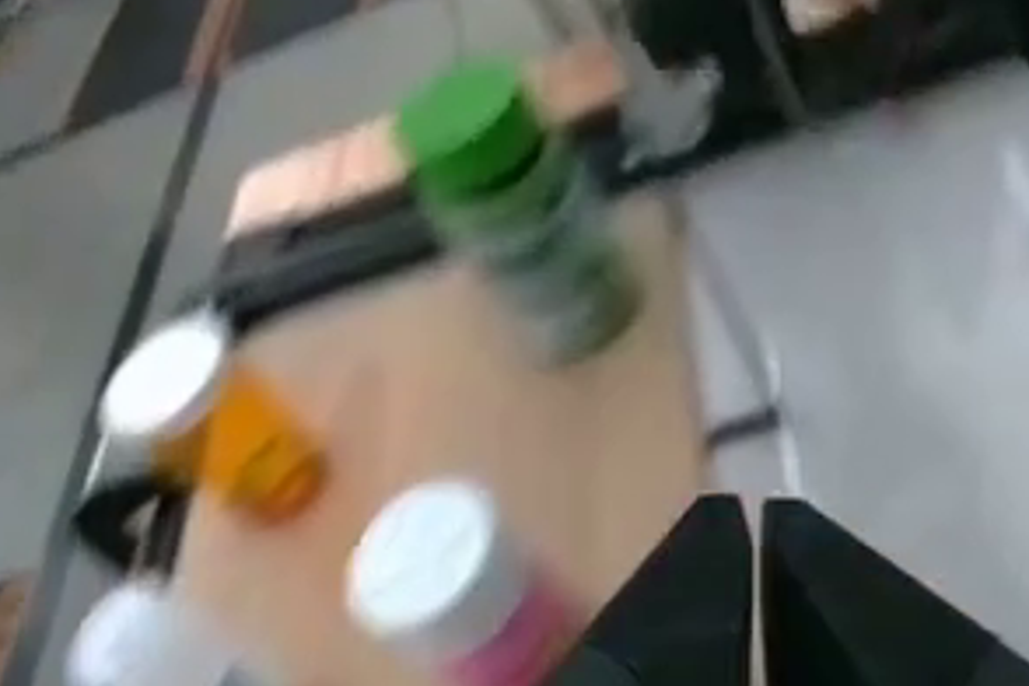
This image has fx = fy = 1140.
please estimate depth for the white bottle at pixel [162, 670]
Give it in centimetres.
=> about 30.1 cm
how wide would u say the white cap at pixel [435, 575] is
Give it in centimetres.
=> about 3.8 cm
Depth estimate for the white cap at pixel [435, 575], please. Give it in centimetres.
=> about 24.9 cm
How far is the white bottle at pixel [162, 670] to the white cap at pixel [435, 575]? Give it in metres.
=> about 0.104 m
